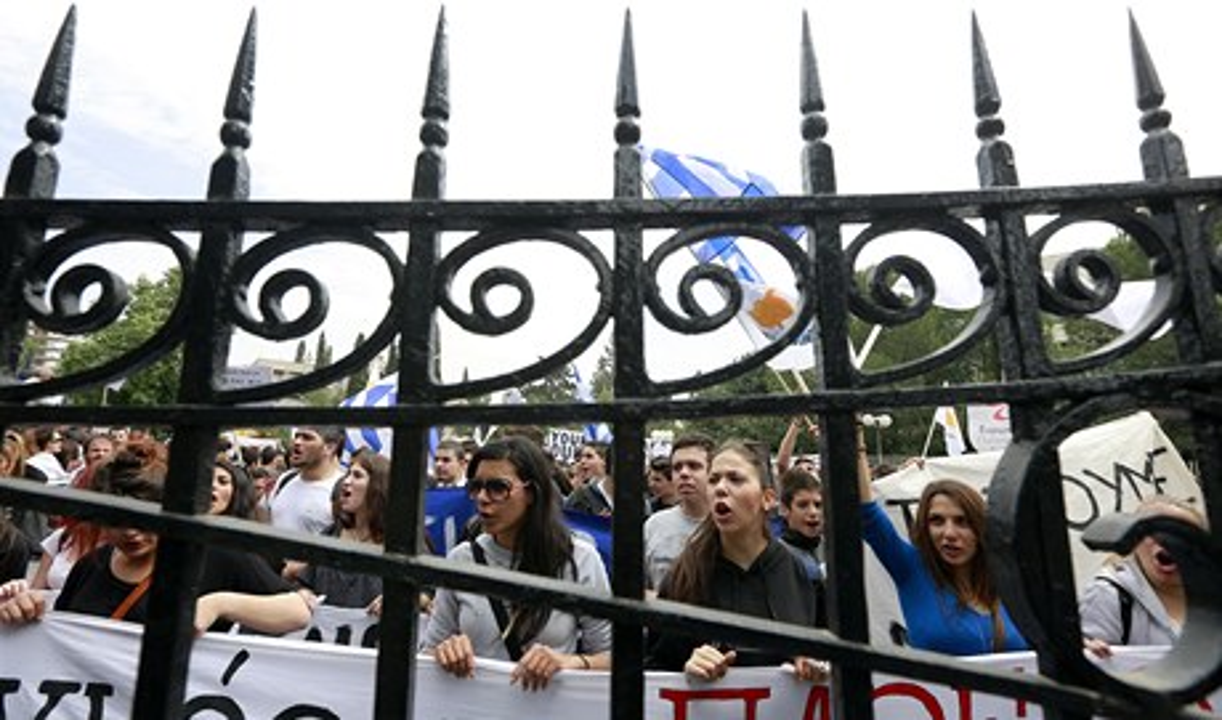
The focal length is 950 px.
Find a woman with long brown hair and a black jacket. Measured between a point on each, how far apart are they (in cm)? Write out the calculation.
Woman with long brown hair: pixel (524, 551), depth ≈ 238.2 cm
Black jacket: pixel (745, 599), depth ≈ 231.6 cm
Offset in the image plane ≈ 55.2 cm
Depth offset = 238.2 - 231.6 = 6.6 cm
Distance = √(offset in the image plane² + depth offset²) = √(55.2² + 6.6²) = 55.6 cm
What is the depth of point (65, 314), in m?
1.32
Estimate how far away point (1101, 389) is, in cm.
126.8
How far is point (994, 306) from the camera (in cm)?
130.4
